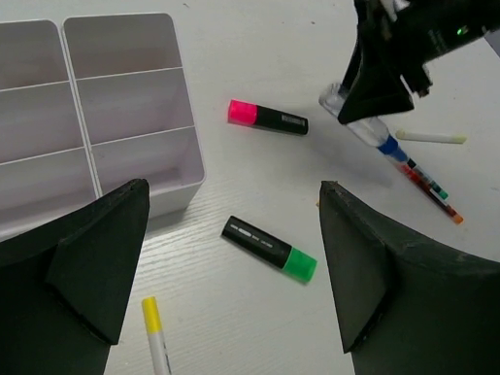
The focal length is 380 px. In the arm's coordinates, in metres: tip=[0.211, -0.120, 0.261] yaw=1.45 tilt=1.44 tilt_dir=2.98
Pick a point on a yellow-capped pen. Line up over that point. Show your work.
Yellow-capped pen: at (149, 304)
Going straight down, the gripper lands at: (155, 297)
Error right in the picture ~ -0.005 m
Error up in the picture ~ -0.008 m
Picture right, in the arm's axes = (cos(yaw), sin(yaw)) = (cos(1.45), sin(1.45)) = (0.121, 0.993)
Picture up, in the arm's axes = (-sin(yaw), cos(yaw)) = (-0.993, 0.121)
Move = error right * picture right + error up * picture up = -0.005 * (0.121, 0.993) + (-0.008) * (-0.993, 0.121) = (0.007, -0.006) m
Goal = tip + move = (0.211, -0.120) + (0.007, -0.006) = (0.218, -0.126) m
Distance to move = sqrt(0.007**2 + (-0.006)**2) = 0.009 m
Already lined up (within 0.02 m)? 0.009 < 0.02, so yes
